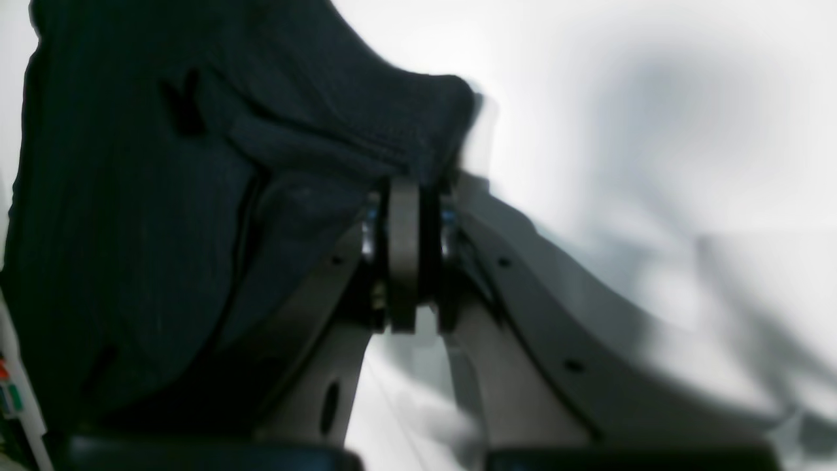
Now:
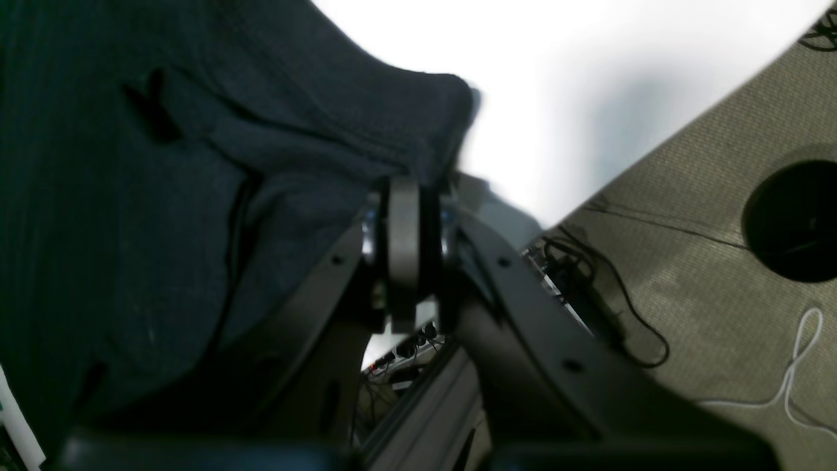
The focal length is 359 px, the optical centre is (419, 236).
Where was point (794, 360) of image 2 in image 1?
out of view
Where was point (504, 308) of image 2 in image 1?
on the gripper
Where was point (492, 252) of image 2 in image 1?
on the gripper
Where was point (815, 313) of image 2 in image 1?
out of view
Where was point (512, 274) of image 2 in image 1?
on the gripper
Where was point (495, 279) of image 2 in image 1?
on the gripper
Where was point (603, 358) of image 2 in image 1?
on the gripper
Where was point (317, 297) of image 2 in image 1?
on the gripper
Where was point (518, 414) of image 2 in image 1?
on the gripper
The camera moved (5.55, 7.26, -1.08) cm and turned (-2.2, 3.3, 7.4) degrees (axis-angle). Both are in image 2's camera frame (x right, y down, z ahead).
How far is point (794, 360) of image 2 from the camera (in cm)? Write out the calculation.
In image 1: out of view, so can't triangulate
Depth ~ 67.1 cm
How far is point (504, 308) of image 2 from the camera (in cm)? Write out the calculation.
In image 1: it moves with the camera, so can't triangulate
Depth ~ 6.9 cm
